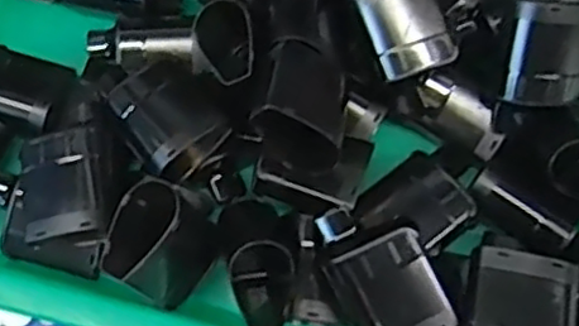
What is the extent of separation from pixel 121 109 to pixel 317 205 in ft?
0.29

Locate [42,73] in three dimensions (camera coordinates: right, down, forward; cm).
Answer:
(-11.8, -4.2, 36.0)

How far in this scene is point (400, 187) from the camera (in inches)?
13.10

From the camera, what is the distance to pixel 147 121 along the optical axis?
307 millimetres

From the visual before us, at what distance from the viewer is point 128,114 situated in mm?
309

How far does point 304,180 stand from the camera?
0.997 ft

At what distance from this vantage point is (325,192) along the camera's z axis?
0.31 m

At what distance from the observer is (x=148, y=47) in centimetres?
34.0

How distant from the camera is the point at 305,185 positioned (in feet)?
1.00

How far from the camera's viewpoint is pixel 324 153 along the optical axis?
0.961 feet

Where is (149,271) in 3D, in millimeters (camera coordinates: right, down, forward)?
(-55, 42, 307)

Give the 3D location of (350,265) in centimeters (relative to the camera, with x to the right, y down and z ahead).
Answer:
(2.1, 3.7, 29.2)

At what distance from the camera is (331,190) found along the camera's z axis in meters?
0.31

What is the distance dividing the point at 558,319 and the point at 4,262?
21.4 cm
